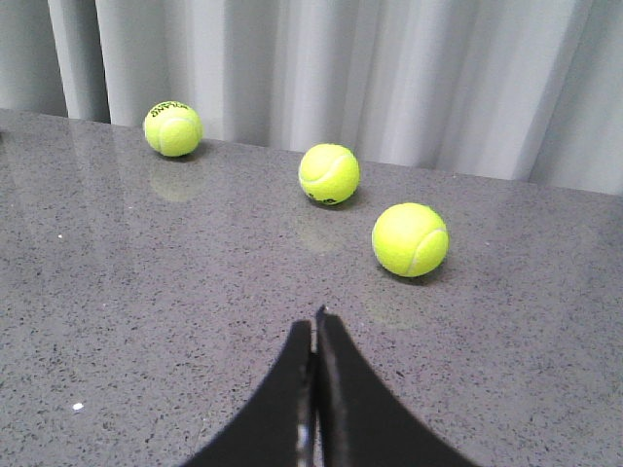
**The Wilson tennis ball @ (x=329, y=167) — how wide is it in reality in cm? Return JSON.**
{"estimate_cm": 6.4}

